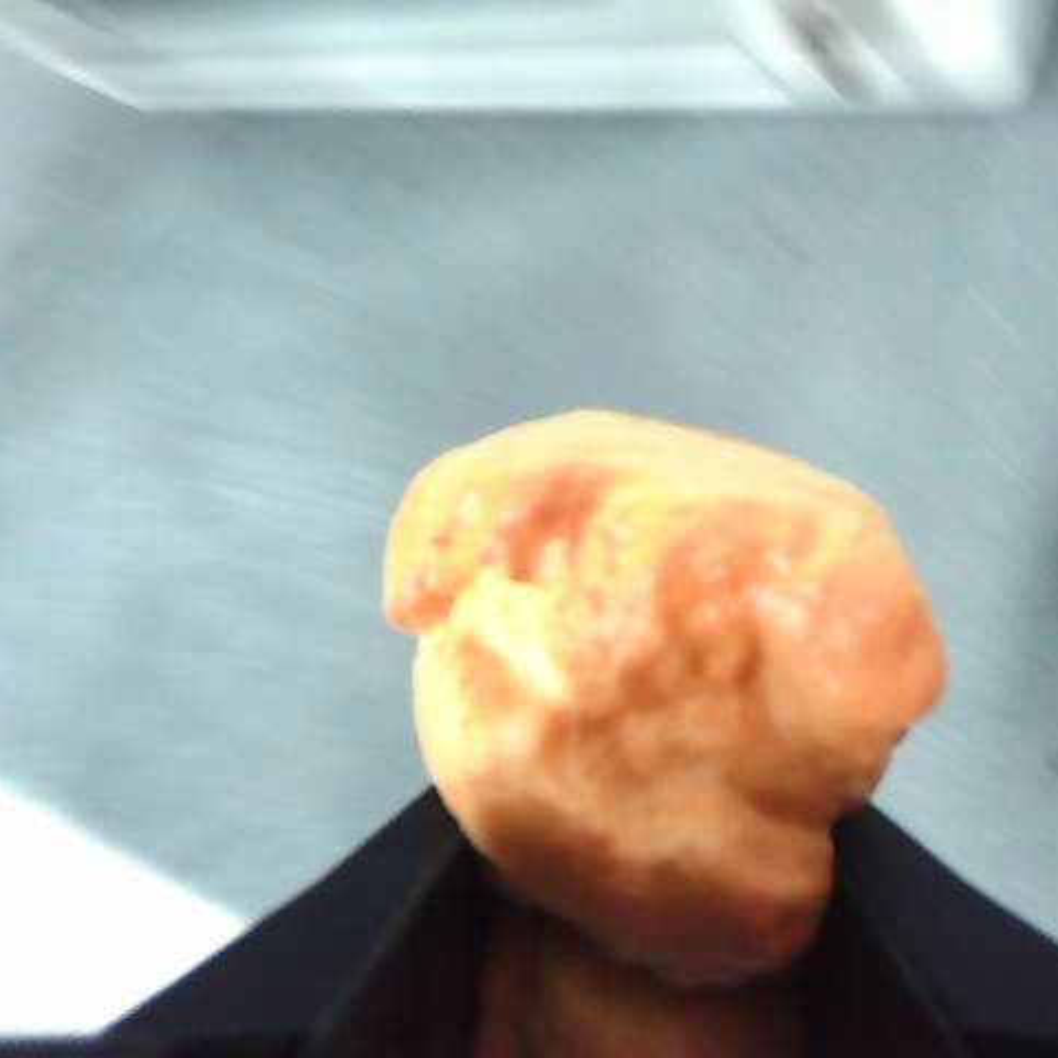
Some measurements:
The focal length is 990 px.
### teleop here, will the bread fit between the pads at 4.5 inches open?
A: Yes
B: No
A: Yes

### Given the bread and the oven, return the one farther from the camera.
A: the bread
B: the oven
B: the oven

